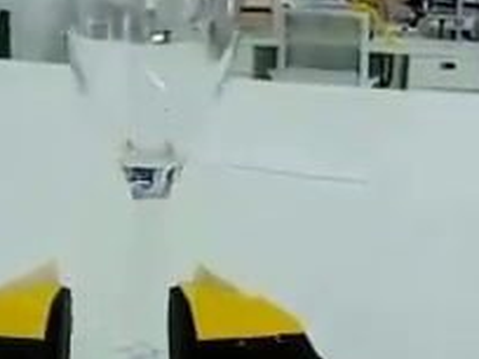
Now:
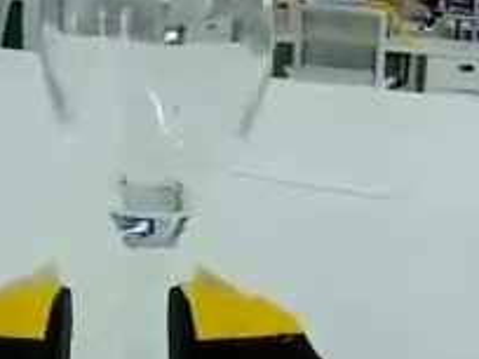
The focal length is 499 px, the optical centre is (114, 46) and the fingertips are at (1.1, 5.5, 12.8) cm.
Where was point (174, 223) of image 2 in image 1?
[171, 170]
